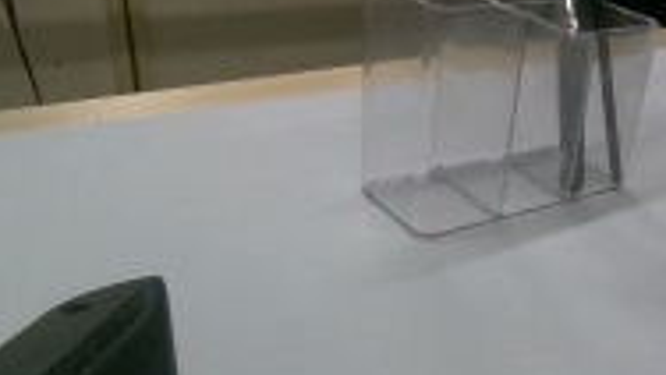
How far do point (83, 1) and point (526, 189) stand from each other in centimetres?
129.1

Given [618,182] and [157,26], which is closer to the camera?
[618,182]

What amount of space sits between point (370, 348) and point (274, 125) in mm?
203

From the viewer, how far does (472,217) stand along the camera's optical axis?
1.104 ft

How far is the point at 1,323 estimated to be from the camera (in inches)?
11.12

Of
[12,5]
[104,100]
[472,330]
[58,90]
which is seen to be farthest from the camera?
[58,90]

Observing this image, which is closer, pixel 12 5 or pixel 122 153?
pixel 122 153

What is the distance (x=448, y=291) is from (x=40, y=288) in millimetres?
151

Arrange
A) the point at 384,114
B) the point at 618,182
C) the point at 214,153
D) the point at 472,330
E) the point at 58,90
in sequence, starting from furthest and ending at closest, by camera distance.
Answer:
the point at 58,90
the point at 214,153
the point at 618,182
the point at 384,114
the point at 472,330

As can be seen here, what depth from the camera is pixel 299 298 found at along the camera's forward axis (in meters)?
0.29

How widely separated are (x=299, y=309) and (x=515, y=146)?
0.12 meters

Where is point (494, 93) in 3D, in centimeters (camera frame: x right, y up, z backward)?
(6.6, 3.8, -31.1)

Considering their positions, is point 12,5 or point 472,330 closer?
point 472,330

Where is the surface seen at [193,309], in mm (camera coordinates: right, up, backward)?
(-50, -45, -289)

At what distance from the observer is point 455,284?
0.30 m

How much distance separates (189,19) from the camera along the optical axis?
1593mm

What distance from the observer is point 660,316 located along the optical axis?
280mm

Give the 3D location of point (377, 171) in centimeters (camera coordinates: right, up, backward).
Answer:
(2.1, 0.7, -35.3)

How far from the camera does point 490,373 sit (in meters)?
0.25

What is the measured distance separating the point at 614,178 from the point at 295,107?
7.51 inches

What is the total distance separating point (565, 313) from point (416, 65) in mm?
113

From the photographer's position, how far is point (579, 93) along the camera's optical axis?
332mm

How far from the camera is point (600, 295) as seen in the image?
0.29m
